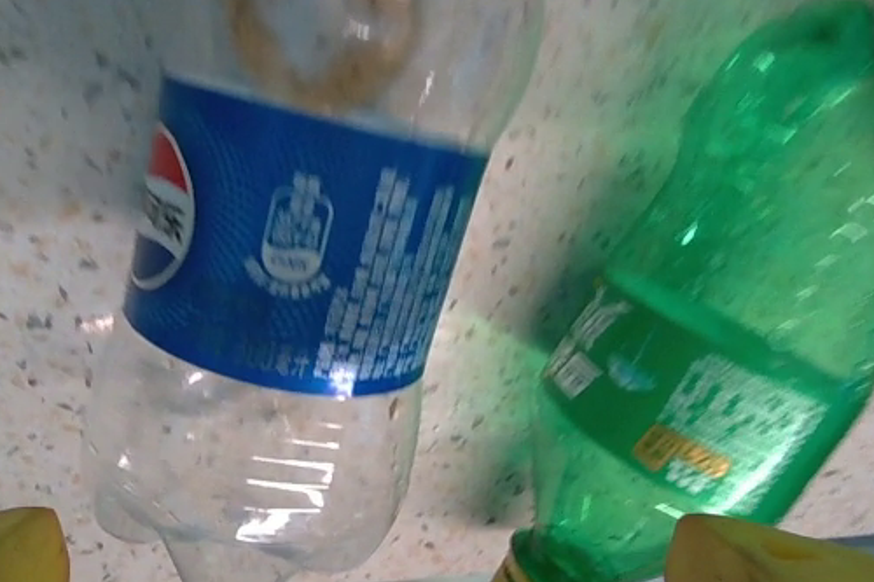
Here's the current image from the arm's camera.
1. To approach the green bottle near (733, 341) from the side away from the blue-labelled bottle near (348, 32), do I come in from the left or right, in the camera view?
right
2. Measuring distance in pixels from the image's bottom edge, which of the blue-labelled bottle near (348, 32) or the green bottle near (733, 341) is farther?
the blue-labelled bottle
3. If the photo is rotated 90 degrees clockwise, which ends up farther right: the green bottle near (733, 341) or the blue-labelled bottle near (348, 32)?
the blue-labelled bottle
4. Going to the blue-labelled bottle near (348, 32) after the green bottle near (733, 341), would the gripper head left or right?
left
